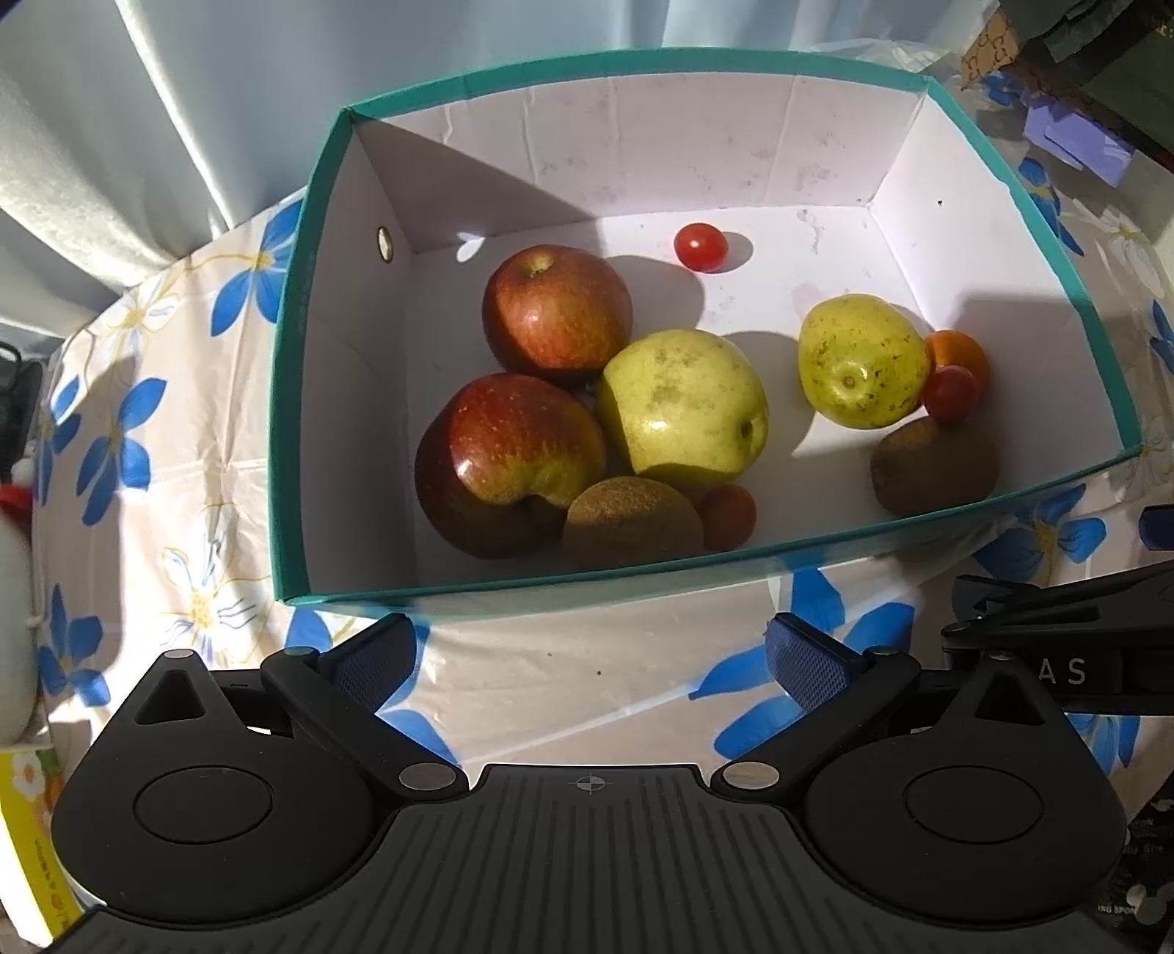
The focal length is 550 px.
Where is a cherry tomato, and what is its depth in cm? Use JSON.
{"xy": [698, 243], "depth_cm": 24.5}
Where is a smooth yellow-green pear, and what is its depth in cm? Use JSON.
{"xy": [682, 398], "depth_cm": 18.4}
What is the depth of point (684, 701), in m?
0.209
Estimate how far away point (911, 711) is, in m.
0.075
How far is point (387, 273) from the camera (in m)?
0.239
